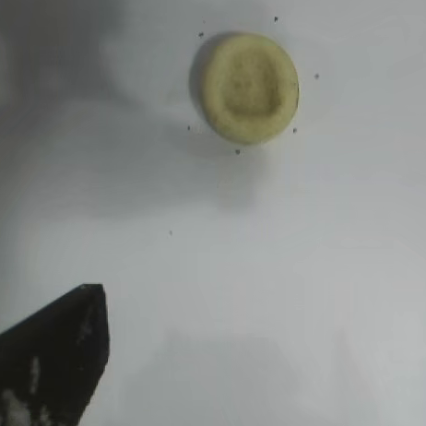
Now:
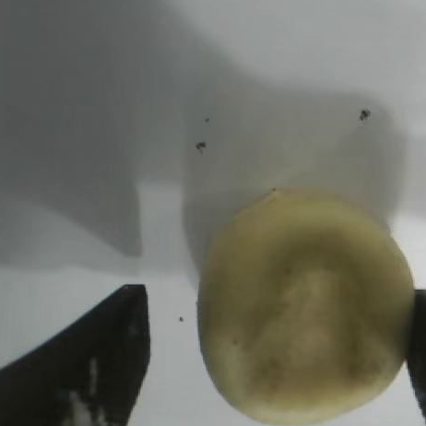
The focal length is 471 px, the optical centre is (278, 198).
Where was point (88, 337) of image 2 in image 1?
on the gripper
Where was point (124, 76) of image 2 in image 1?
[159, 5]
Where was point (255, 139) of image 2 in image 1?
[220, 34]
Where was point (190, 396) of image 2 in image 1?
[184, 186]
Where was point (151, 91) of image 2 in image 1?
[172, 12]
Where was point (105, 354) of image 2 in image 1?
on the gripper
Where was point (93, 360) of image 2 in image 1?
on the gripper
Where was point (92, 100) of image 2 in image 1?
[144, 15]
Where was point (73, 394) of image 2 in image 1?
on the gripper
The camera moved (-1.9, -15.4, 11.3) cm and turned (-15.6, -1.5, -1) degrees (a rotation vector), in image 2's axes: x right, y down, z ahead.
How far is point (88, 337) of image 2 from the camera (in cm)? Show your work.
In image 1: it moves with the camera, so can't triangulate
Depth by eye: about 9.0 cm
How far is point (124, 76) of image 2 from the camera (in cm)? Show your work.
In image 1: (159, 5)
Lens distortion: small
With the camera's turn undone = (159, 5) rotated by (15.6, 1.5, 1) degrees = (158, -169)
Shift in y = -169 - 76 = -245 px
Pixels from centre = -169 - 198 = -367 px
Depth = (focal length * move down - pixels from centre * move ahead) / shift = (471 * (-15.4) - (-367) * 11.3) / (-245) = (-7253.4 - (-4147.1)) / (-245) = -3106.3 / (-245) = 12.7 cm
